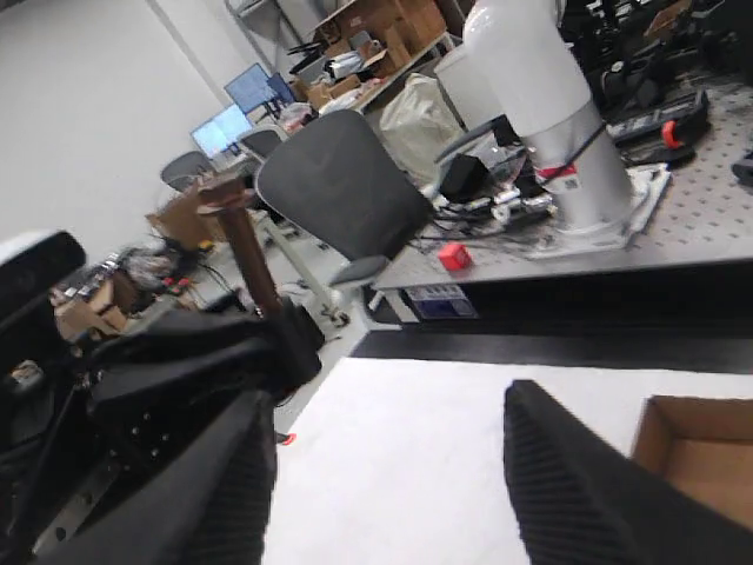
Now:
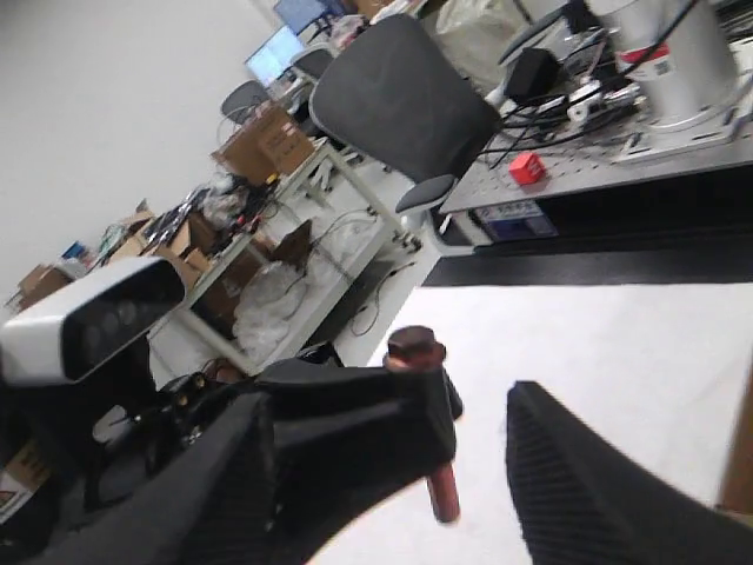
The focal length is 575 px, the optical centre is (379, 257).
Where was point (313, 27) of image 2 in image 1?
[262, 109]
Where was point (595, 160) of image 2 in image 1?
[513, 255]
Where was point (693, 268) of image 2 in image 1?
[590, 355]
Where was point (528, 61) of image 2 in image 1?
[461, 166]
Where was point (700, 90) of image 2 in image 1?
[601, 205]
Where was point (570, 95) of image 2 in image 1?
[495, 198]
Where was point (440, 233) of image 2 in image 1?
[370, 308]
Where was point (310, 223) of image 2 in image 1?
[239, 290]
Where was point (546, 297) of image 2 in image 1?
[464, 373]
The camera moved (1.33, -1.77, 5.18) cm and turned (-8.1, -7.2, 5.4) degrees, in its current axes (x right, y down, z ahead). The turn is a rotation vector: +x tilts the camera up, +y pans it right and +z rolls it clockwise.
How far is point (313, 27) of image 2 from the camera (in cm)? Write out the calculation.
In image 1: (262, 109)
Lens distortion: small
Corrected for the turn = (262, 109) rotated by (8.1, 7.2, -5.4) degrees = (315, 31)
Shift in y = 31 - 27 = 4 px, too small to triangulate
Depth by eye ≈ 497.5 cm
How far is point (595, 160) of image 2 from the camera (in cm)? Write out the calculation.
In image 1: (513, 255)
Lens distortion: small
Corrected for the turn = (513, 255) rotated by (8.1, 7.2, -5.4) degrees = (589, 155)
Shift in x = 589 - 595 = -6 px, too small to triangulate
Depth by eye ≈ 73.9 cm
